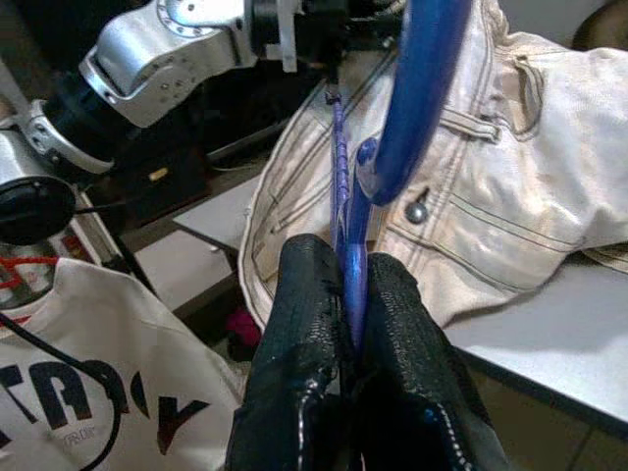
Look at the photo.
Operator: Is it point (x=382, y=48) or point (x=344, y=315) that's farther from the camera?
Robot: point (x=382, y=48)
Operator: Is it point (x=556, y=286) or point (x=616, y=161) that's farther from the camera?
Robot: point (x=556, y=286)
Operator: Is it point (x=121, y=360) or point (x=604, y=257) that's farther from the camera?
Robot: point (x=121, y=360)
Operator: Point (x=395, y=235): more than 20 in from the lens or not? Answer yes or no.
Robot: no
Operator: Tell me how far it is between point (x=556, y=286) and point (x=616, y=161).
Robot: 3.8 in
